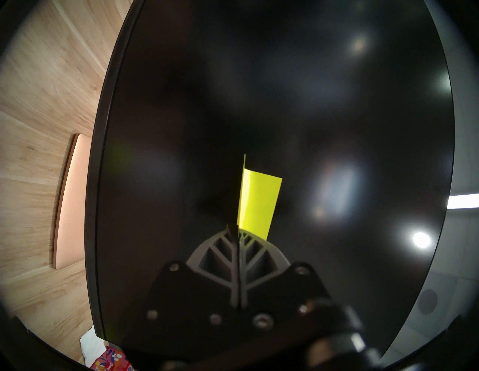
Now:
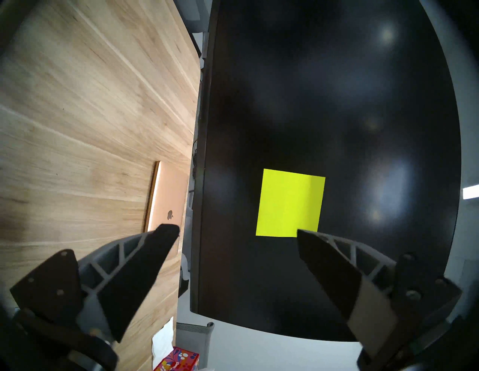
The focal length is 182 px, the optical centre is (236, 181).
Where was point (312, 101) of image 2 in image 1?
[276, 63]
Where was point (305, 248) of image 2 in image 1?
on the gripper
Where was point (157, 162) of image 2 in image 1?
[76, 134]
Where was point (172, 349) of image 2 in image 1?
[105, 349]
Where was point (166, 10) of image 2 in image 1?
out of view
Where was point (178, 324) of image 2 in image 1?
hidden
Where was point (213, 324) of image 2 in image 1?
hidden
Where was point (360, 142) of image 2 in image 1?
[337, 134]
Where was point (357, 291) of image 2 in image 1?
on the gripper
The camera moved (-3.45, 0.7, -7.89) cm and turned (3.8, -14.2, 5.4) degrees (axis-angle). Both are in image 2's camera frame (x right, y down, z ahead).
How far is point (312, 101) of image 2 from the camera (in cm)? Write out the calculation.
Match in image 1: (276, 63)
Lens distortion: too large to triangulate
Depth by eye ≈ 21.3 cm
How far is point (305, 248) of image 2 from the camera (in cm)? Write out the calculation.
Match in image 1: it moves with the camera, so can't triangulate
Depth by eye ≈ 10.4 cm
